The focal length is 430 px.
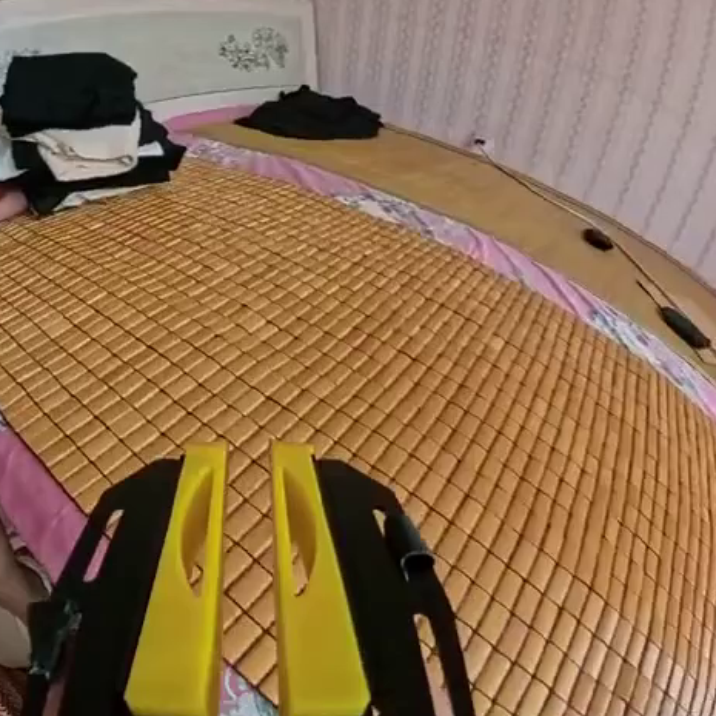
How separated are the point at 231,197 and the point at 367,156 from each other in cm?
62.4

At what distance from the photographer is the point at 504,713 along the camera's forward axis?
0.887 feet

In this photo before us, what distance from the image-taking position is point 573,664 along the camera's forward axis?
313mm

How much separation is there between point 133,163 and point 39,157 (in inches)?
7.21

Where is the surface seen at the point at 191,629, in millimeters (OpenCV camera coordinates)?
(-26, 44, 57)

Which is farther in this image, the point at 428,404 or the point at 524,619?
the point at 428,404

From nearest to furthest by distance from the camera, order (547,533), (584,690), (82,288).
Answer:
(584,690), (547,533), (82,288)

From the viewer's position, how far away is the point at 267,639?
0.272 meters

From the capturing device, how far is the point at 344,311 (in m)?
0.630

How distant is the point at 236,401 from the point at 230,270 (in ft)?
0.942

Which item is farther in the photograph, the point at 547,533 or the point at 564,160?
the point at 564,160

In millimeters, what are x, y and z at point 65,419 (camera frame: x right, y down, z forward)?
(-306, 56, 380)

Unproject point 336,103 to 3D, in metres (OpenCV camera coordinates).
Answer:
(-0.038, -1.027, 1.629)

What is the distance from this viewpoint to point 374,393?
51.1 centimetres

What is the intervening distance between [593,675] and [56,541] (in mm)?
519

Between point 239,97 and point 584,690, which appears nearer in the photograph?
point 584,690

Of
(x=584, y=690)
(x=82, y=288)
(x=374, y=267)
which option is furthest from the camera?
(x=374, y=267)

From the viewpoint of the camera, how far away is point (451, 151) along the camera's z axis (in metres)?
1.658

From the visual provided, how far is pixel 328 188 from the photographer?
1.034 meters

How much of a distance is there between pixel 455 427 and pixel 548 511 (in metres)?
0.143

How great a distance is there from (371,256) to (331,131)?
0.933m

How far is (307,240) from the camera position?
0.783m

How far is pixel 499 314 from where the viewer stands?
0.728 meters
